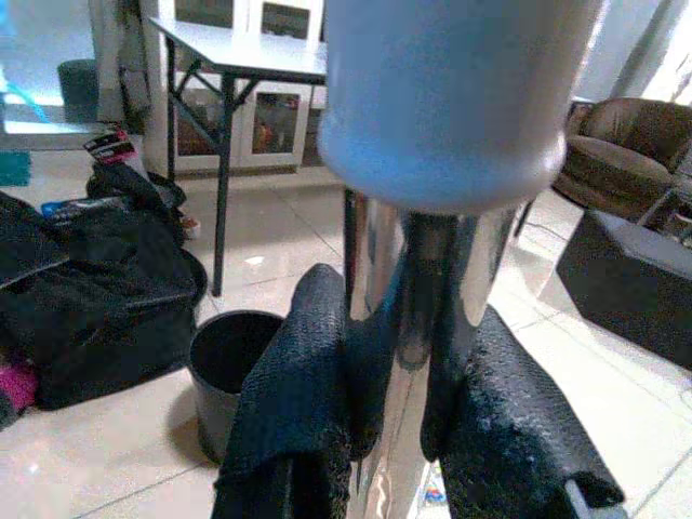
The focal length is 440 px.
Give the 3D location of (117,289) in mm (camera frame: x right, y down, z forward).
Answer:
(-500, 62, 961)

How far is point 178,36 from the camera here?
45.67 inches

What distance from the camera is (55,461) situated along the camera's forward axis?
2.869 feet

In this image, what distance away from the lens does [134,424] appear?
962 millimetres

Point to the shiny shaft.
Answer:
(415, 280)

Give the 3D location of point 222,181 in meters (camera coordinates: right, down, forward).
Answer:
(-0.328, -0.211, 1.167)

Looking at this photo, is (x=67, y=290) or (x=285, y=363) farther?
(x=67, y=290)

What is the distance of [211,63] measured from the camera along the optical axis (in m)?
0.961

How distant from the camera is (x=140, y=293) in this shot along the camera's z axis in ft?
3.273

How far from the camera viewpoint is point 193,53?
1.034 m

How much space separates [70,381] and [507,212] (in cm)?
108.1

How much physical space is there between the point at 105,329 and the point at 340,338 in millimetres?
998

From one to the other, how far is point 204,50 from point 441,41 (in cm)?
114.9

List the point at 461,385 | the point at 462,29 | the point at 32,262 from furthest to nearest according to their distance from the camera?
the point at 32,262
the point at 461,385
the point at 462,29

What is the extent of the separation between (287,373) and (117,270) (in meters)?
1.049

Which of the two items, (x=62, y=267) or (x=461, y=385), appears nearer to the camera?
(x=461, y=385)

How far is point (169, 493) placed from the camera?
86.1cm

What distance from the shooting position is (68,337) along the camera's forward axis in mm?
867
